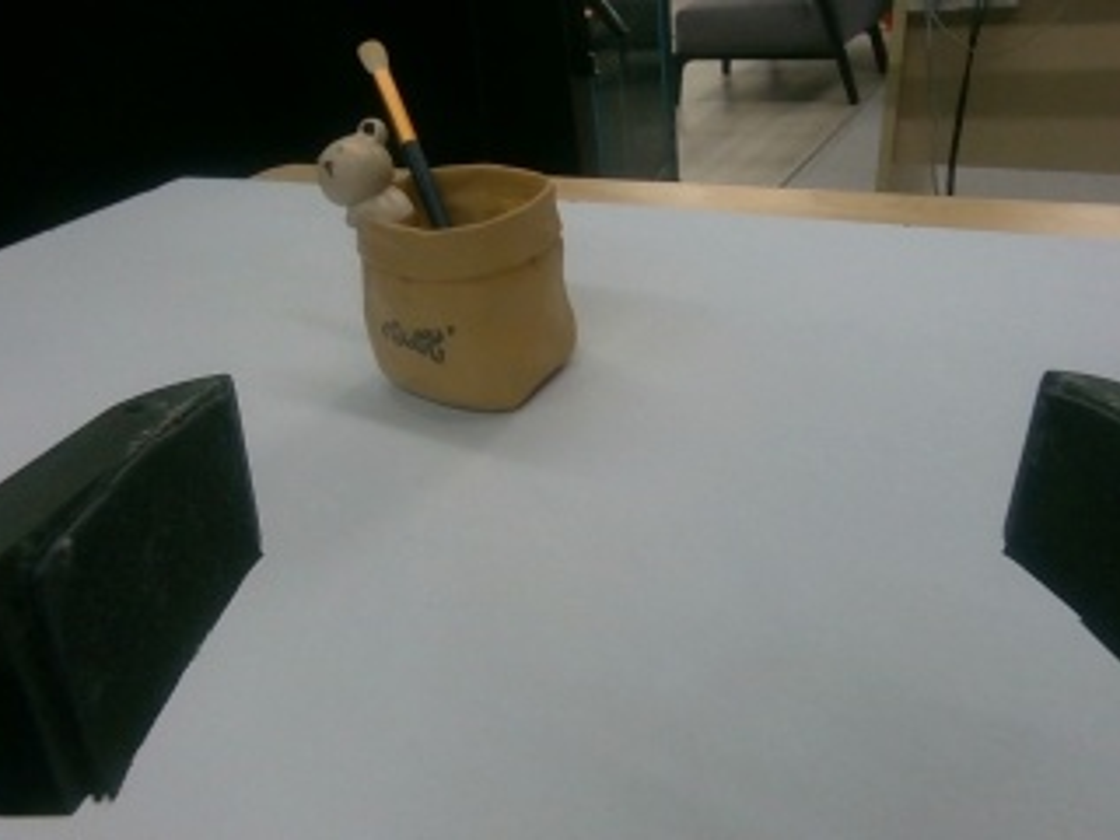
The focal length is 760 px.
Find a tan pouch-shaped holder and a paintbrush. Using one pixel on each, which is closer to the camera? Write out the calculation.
Tan pouch-shaped holder: pixel (470, 327), depth ≈ 27.8 cm
Paintbrush: pixel (372, 54), depth ≈ 31.3 cm
Depths: 27.8 < 31.3
Answer: tan pouch-shaped holder
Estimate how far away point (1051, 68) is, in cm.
127.9
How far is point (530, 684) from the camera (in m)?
0.196
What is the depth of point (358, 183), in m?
0.270
